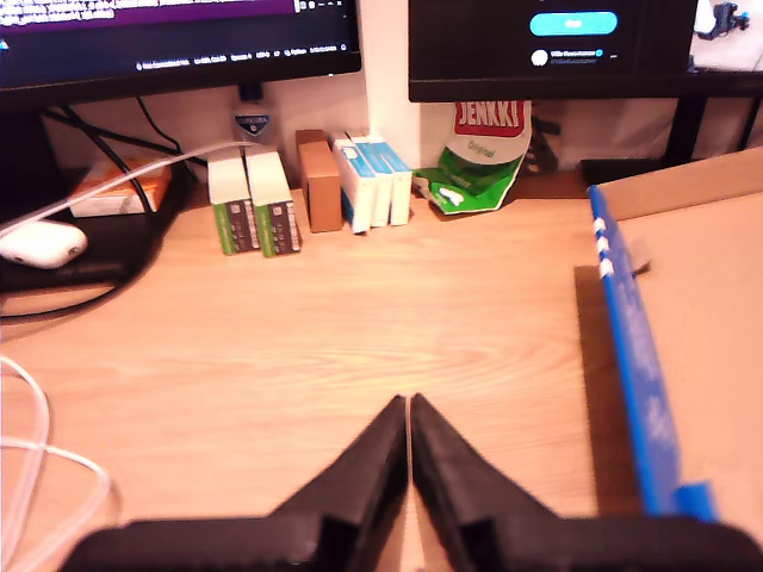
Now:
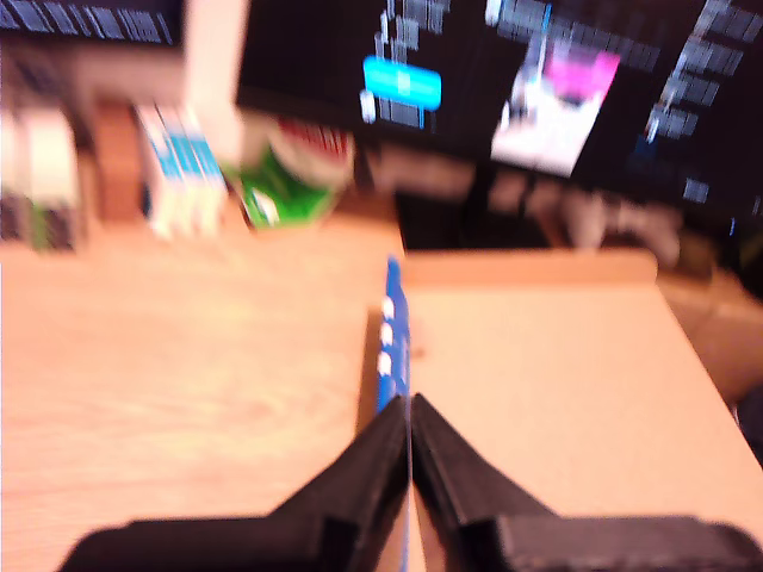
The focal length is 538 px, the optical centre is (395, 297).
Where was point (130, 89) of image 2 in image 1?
[324, 127]
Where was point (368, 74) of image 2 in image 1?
[536, 31]
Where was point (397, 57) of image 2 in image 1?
[564, 8]
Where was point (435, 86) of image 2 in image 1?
[611, 23]
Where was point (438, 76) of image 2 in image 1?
[612, 14]
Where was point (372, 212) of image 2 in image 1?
[559, 186]
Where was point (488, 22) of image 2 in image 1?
out of view
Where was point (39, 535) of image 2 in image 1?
[288, 458]
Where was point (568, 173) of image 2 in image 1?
out of view
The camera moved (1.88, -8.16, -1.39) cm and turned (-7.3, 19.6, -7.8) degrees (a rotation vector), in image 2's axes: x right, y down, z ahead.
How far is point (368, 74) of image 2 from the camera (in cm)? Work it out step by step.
In image 1: (536, 31)
Lens distortion: small
With the camera's turn undone = (536, 31) rotated by (7.3, -19.6, 7.8) degrees = (393, -37)
Parallax in y = -37 - 74 = -111 px
Pixels from centre = -37 - 297 = -334 px
Depth = (focal length × move down - pixels from centre × move ahead) / parallax = (538 × (-8.16) - (-334) × (-1.39)) / (-111) = (-4390.08 - 464.26) / (-111) = -4854.34 / (-111) = 43.7 cm
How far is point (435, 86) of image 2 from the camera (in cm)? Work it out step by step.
In image 1: (611, 23)
Lens distortion: small
With the camera's turn undone = (611, 23) rotated by (7.3, -19.6, 7.8) degrees = (463, -21)
Parallax in y = -21 - 86 = -107 px
Pixels from centre = -21 - 297 = -318 px
Depth = (focal length × move down - pixels from centre × move ahead) / parallax = (538 × (-8.16) - (-318) × (-1.39)) / (-107) = (-4390.08 - 442.02) / (-107) = -4832.1 / (-107) = 45.2 cm
